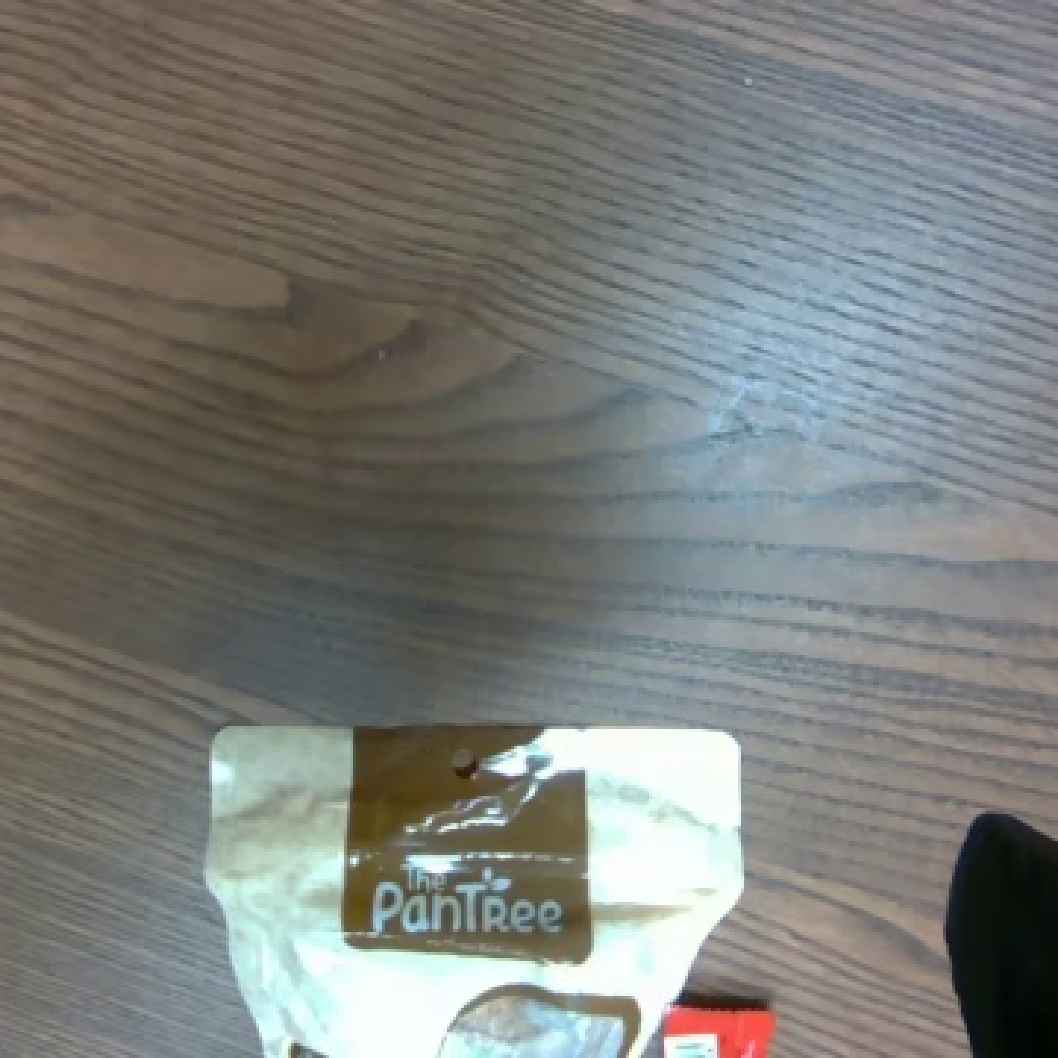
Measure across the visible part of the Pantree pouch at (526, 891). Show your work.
Physical size ~ 15.4 cm
Opposite edges: (213, 891), (739, 891)
Apparent size = 739 - 213 = 526 px
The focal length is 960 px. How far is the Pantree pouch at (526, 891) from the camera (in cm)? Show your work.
Depth = focal length * physical size / apparent size = 960 * 15.4 / 526 = 28.1 cm
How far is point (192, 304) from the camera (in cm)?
27.2
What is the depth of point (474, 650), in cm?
28.2
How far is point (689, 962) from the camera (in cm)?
28.0
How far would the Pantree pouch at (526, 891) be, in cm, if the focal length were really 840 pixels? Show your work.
Depth = focal length * physical size / apparent size = 840 * 15.4 / 526 = 24.6 cm
